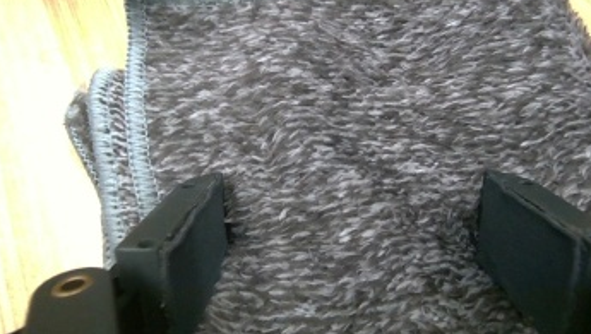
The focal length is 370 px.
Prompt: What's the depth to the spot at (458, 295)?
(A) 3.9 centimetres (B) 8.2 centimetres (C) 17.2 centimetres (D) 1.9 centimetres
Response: (B)

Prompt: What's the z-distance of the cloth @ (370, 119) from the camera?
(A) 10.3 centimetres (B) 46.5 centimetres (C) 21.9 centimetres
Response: (A)

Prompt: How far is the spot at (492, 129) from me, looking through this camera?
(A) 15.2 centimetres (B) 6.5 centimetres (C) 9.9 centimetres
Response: (C)

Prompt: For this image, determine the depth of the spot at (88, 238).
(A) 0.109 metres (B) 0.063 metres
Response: (A)

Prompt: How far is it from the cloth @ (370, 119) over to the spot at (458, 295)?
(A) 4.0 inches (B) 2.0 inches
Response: (B)

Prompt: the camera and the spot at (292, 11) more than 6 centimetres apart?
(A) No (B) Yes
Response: (B)

